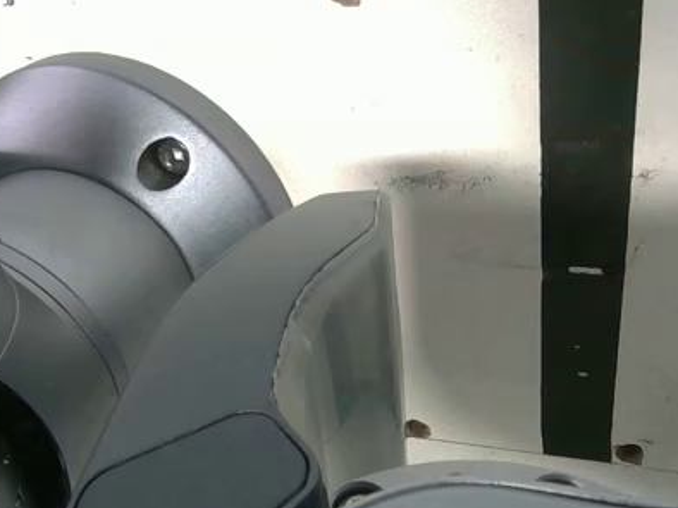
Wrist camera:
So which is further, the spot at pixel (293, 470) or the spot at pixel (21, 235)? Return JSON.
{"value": "spot at pixel (21, 235)"}

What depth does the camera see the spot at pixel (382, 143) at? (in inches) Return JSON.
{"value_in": 6.4}

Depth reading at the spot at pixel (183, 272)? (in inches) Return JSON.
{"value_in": 6.7}

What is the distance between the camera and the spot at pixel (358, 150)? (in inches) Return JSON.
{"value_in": 6.5}

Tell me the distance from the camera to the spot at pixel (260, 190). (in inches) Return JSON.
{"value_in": 6.8}

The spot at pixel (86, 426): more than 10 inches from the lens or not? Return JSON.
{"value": false}

